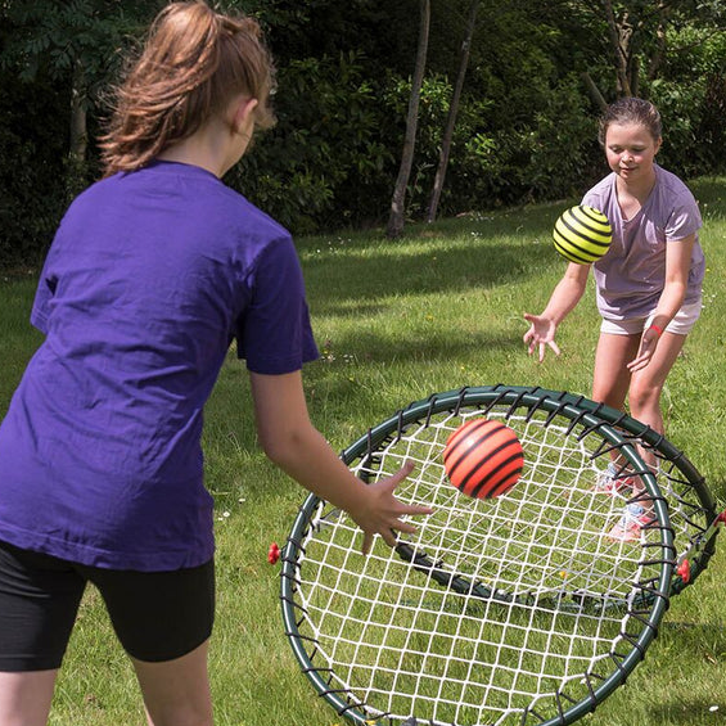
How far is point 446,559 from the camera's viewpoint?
4565 millimetres

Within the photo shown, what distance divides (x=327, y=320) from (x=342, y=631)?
540 cm

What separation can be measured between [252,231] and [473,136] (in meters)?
16.4

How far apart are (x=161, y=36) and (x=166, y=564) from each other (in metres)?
0.98

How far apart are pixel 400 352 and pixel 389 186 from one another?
9.94 meters

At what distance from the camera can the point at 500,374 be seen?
7.17 metres

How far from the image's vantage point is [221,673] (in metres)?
3.95

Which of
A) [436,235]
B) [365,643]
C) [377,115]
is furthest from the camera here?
[377,115]

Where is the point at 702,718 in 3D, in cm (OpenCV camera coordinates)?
(99, 104, 355)

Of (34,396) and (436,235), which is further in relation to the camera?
(436,235)

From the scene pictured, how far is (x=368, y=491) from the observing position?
245cm

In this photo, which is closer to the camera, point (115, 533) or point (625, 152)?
point (115, 533)

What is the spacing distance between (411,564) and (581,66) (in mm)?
16795

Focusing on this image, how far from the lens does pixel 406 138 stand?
15162 millimetres

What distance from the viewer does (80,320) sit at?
220 cm

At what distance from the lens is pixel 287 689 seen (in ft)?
12.6

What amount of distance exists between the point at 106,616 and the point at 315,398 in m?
2.82

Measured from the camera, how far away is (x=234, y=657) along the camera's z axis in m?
4.08

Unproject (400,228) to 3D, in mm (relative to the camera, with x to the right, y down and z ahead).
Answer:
(453, -1639, 14931)

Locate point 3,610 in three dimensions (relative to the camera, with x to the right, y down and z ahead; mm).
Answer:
(-663, 457, 2232)

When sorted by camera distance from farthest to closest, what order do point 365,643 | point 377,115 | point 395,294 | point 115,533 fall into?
point 377,115 > point 395,294 > point 365,643 > point 115,533

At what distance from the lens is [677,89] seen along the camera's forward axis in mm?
19933

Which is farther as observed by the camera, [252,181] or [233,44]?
[252,181]
